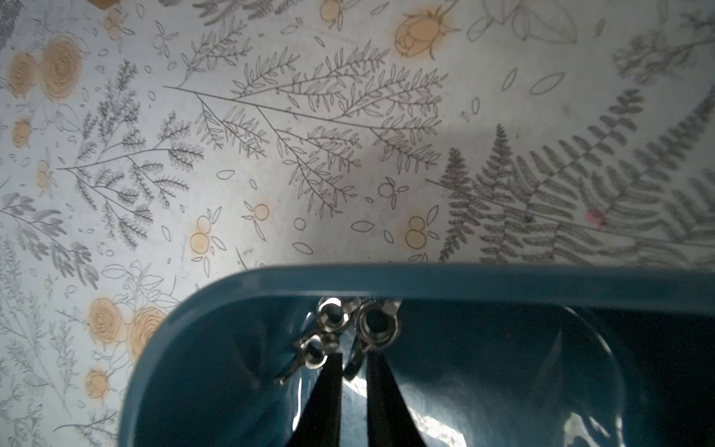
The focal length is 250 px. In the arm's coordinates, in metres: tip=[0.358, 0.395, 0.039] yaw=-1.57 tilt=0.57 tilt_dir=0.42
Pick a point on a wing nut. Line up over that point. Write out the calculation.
Wing nut: at (373, 325)
Where the gripper would land: (355, 366)
Error right in the picture: about 0.004 m
Error up in the picture: about 0.011 m
Picture right, in the arm's axes = (cos(yaw), sin(yaw)) = (cos(-1.57), sin(-1.57)) = (0.001, -1.000)
Picture up, in the arm's axes = (-sin(yaw), cos(yaw)) = (1.000, 0.001)
Move = error right * picture right + error up * picture up = 0.004 * (0.001, -1.000) + 0.011 * (1.000, 0.001) = (0.011, -0.004) m
Target = tip + move = (0.358, 0.395) + (0.011, -0.004) = (0.369, 0.391) m
Length of the move = sqrt(0.011^2 + (-0.004)^2) = 0.012 m
Lined up already (within 0.02 m)? 0.012 < 0.02, so yes
